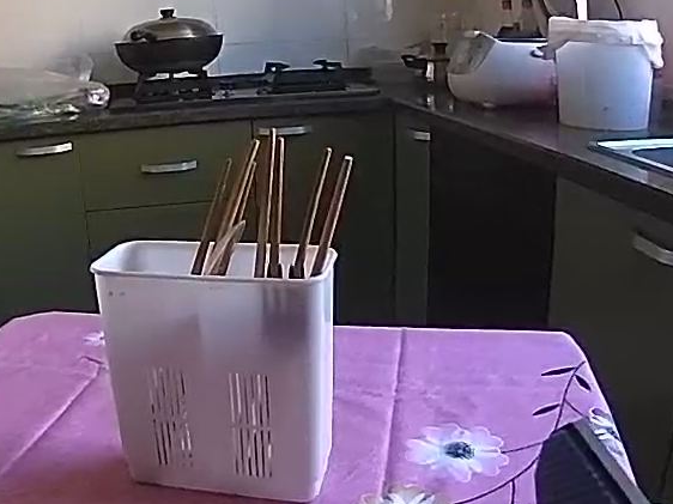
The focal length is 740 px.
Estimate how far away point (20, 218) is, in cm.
200.0
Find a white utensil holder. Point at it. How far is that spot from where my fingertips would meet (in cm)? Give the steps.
Where the fingertips would meet: at (234, 438), depth ≈ 12.9 cm
White utensil holder: at (218, 365), depth ≈ 43.7 cm
Ahead = object depth - fingertip depth = 43.7 - 12.9 = 30.8 cm
Right of the fingertips ≈ -0.7 cm
Down from the fingertips ≈ 4.2 cm
Straight-line distance = sqrt(ahead^2 + right^2 + down^2) = sqrt(30.8^2 + (-0.7)^2 + 4.2^2) = 31.1 cm
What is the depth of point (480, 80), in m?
1.619
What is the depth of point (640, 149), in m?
1.118
